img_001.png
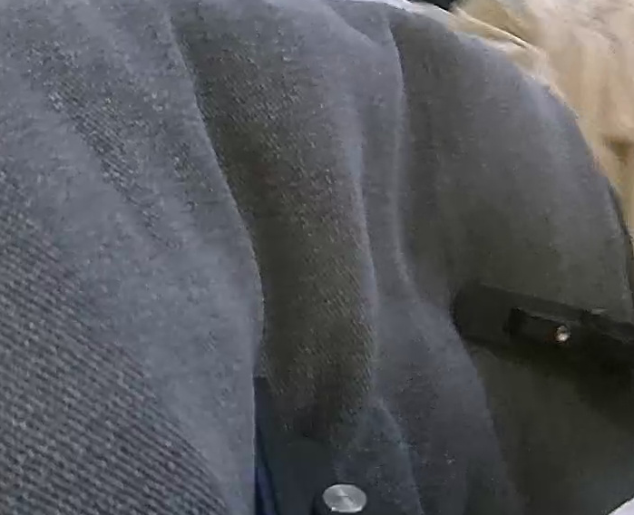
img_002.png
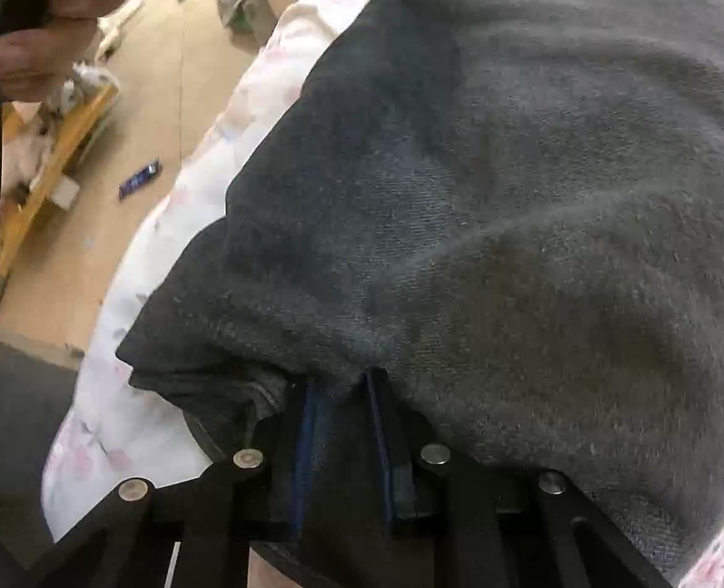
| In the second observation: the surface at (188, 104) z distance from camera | 1001 millimetres |
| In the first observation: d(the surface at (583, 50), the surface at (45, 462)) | 782 millimetres |
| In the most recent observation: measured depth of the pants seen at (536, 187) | 113 millimetres |
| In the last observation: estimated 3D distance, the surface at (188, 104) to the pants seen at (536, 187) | 1208 millimetres |
